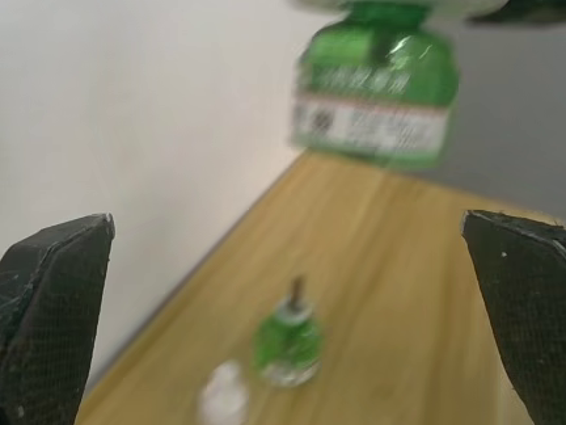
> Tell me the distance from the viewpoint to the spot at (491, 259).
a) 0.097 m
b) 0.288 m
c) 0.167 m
a)
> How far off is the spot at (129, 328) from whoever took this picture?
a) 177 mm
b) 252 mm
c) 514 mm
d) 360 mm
d)
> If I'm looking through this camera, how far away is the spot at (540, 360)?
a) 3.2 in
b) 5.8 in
a)
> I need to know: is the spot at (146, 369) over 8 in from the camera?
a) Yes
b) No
a)
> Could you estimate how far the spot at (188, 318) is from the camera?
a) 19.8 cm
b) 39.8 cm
b)
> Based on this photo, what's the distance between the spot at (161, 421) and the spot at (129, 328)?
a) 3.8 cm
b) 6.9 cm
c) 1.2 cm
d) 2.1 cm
b)
